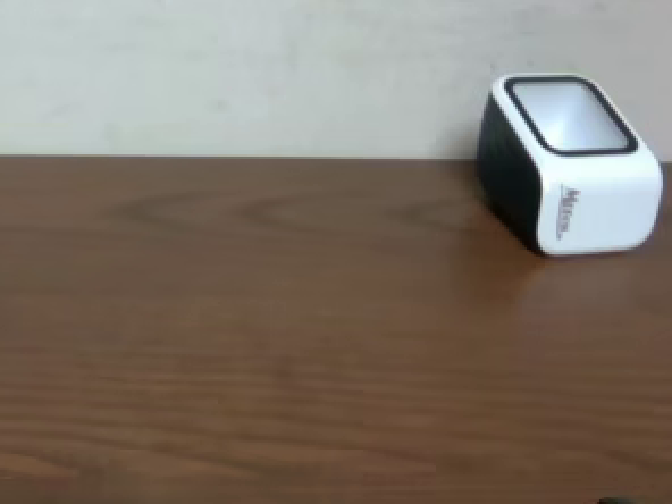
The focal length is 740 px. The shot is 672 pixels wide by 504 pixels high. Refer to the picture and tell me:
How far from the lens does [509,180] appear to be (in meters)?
0.53

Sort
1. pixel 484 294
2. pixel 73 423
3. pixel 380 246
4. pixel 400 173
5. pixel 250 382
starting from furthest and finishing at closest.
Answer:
pixel 400 173 → pixel 380 246 → pixel 484 294 → pixel 250 382 → pixel 73 423

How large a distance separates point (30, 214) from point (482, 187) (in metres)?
0.34

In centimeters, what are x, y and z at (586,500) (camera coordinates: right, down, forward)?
(10.5, 10.6, 32.9)

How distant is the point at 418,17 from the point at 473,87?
0.247 feet

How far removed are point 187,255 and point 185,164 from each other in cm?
13.9

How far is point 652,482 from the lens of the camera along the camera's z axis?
34.4 centimetres

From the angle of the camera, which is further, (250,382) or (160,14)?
(160,14)

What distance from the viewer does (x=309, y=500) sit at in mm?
308

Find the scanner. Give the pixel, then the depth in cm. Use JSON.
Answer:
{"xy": [570, 164], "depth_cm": 48.8}

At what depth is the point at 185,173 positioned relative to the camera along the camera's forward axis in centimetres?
56.9

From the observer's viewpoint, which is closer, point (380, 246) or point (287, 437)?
point (287, 437)

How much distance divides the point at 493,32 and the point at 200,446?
1.351 feet

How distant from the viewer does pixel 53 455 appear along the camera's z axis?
30.8 cm

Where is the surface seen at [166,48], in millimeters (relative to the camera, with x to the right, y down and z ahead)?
(-130, -154, 552)

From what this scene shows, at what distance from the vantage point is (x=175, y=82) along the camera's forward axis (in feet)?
1.86

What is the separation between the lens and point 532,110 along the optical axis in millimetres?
525

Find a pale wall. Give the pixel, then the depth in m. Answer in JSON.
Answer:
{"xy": [171, 5], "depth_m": 0.537}

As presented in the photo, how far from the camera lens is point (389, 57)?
1.933ft
